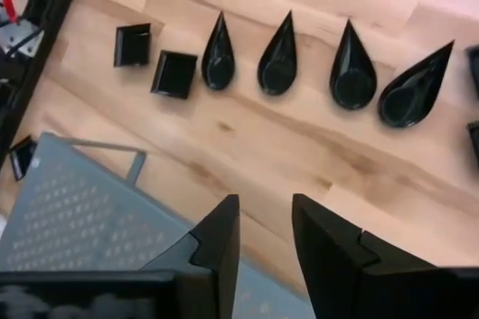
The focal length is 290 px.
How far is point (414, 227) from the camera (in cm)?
30.7
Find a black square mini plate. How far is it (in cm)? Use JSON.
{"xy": [176, 65], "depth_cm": 40.4}
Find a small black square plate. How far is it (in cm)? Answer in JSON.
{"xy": [132, 35], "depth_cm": 43.6}
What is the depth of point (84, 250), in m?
0.261
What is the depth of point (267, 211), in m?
0.362
